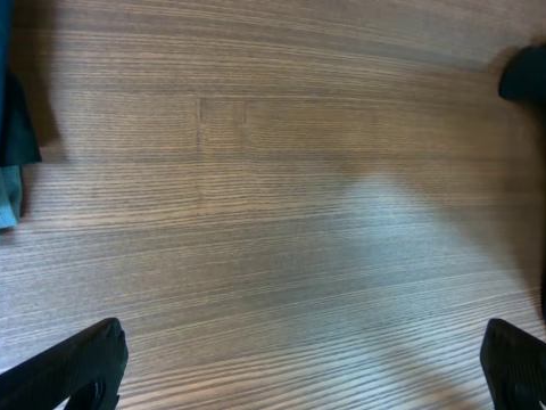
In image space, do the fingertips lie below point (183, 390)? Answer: No
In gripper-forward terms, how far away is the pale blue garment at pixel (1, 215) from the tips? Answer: 0.132 metres
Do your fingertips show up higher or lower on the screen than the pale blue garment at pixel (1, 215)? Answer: Lower
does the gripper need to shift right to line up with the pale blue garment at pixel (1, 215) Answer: No
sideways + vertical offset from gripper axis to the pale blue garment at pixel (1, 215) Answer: 0.191 metres to the left and 0.034 metres down
